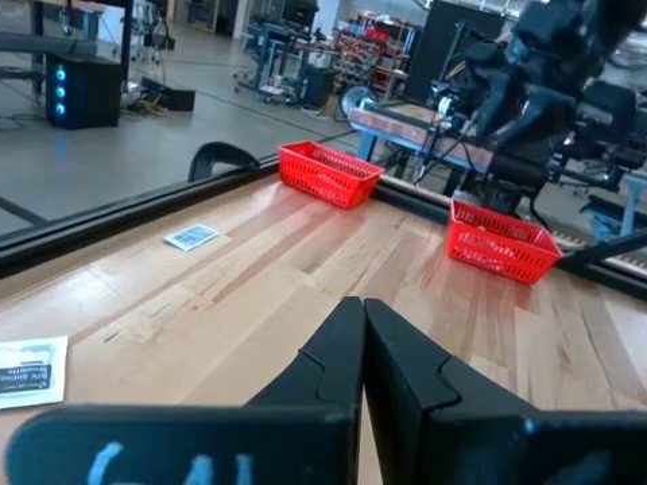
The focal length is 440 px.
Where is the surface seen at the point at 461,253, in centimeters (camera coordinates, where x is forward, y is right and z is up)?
(60.1, 19.1, -1.6)

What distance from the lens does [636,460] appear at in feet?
0.118

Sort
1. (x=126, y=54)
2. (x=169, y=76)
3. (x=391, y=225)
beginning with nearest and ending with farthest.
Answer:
(x=391, y=225) < (x=126, y=54) < (x=169, y=76)

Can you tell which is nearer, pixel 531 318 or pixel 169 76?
pixel 531 318

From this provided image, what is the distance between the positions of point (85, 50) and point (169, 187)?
362.0 centimetres

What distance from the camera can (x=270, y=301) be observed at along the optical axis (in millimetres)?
411

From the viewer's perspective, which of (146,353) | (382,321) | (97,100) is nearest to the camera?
(382,321)

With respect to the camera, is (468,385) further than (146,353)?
No

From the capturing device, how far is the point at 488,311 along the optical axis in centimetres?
50.2

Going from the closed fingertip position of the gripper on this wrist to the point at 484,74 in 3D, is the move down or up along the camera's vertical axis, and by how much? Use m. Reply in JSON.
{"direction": "up", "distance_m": 0.210}

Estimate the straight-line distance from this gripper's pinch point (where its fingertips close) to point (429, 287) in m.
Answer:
0.425

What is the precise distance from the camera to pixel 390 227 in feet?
2.185

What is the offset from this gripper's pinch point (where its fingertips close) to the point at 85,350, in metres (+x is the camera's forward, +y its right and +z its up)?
(0.191, -0.175, -0.055)

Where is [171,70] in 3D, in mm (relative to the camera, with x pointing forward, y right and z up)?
(4539, -1573, 1783)

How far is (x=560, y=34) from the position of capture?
1.321 ft

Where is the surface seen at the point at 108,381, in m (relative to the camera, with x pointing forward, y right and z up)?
(0.282, -0.139, -0.090)

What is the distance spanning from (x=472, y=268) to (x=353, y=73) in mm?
3824

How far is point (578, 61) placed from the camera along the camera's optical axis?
41.4 centimetres

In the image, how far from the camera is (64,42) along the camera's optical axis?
3.278m

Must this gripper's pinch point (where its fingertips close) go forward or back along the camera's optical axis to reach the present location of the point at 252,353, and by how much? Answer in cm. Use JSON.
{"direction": "forward", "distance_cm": 23.1}

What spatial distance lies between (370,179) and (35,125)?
334.9 centimetres

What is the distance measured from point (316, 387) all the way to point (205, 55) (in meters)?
5.394

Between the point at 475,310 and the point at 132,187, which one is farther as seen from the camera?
the point at 132,187

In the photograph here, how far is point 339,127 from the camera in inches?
170.68

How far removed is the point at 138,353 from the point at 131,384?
30 millimetres

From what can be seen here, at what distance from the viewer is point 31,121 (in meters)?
3.213

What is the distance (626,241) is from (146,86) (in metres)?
4.180
